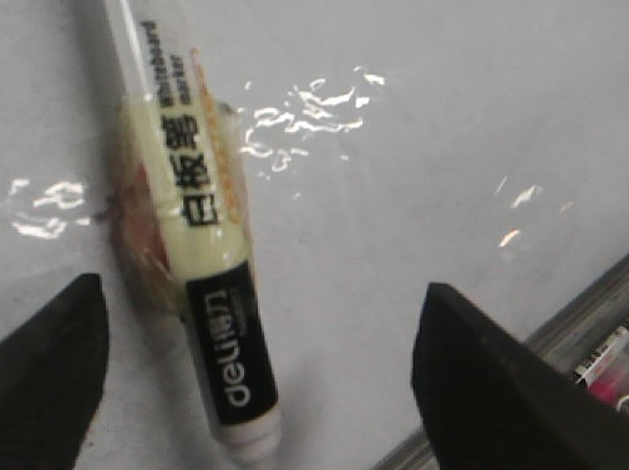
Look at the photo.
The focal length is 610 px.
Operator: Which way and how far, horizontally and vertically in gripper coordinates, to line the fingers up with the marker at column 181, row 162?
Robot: 0.6 inches to the left / 1.1 inches up
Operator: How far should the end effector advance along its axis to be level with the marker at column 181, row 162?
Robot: 0.4 inches
